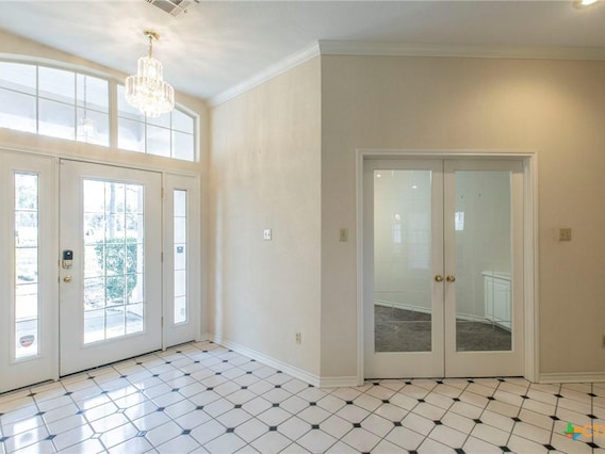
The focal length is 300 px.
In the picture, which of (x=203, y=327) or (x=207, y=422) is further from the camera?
(x=203, y=327)

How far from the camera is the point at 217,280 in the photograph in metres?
3.93

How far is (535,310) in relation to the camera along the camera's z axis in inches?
107

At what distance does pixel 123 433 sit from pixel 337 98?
10.4ft

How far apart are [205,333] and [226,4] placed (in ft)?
11.9

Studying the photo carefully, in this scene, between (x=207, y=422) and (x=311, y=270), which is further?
(x=311, y=270)

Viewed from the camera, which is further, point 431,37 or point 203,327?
point 203,327

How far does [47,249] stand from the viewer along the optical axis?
2.91 metres

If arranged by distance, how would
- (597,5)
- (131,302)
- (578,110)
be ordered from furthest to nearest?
(131,302) > (578,110) > (597,5)

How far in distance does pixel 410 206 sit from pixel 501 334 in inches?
60.1

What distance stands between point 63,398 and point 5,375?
56 centimetres

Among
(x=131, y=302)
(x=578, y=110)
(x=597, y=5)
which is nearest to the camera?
(x=597, y=5)

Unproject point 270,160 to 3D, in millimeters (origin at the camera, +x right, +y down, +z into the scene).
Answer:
(-349, -730, 3295)

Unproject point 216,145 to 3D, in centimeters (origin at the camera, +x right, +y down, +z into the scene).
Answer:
(-112, -107, 397)

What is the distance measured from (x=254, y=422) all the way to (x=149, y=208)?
8.36ft

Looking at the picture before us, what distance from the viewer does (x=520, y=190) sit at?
2.80m

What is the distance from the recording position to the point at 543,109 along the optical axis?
2.72m

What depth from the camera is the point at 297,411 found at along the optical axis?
7.84ft

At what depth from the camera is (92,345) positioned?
3168 millimetres

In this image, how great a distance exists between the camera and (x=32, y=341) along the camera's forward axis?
2857 mm

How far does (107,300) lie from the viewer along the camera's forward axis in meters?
3.28

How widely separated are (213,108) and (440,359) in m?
3.98

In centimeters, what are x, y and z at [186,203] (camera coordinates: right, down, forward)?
(-147, -31, 388)
